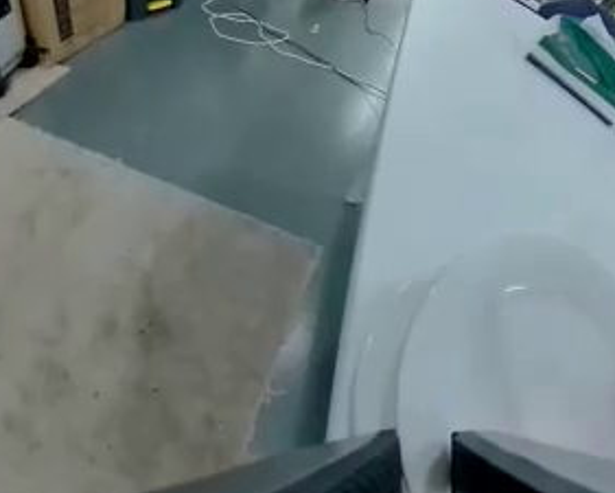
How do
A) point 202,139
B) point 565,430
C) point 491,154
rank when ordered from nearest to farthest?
point 565,430 < point 491,154 < point 202,139

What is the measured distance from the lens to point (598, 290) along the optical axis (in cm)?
11.2

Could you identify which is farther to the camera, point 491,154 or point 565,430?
point 491,154

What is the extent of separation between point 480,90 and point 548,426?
0.963ft

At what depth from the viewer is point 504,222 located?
0.610 feet

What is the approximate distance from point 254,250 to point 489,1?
0.82 meters

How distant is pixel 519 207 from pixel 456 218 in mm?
61

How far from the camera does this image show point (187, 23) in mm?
1577

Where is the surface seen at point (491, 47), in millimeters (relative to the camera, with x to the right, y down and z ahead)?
(213, -263, 344)

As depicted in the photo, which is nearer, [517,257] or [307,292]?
[517,257]

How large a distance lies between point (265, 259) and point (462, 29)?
29.43 inches

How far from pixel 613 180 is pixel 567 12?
5.042 feet

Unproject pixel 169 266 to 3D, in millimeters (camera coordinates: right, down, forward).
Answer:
(-368, 48, 911)

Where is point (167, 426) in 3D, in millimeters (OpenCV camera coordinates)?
(-338, 390, 712)

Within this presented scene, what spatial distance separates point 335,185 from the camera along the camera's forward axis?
1.15 meters

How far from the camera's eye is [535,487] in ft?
0.15

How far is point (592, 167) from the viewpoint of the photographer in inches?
9.85

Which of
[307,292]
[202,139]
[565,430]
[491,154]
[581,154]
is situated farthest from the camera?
[202,139]

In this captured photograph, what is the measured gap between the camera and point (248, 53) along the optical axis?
4.914ft

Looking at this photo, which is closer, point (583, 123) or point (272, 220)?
point (583, 123)

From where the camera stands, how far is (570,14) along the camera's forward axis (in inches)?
40.87

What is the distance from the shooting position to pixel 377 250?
16.1cm

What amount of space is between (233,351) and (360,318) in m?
0.74
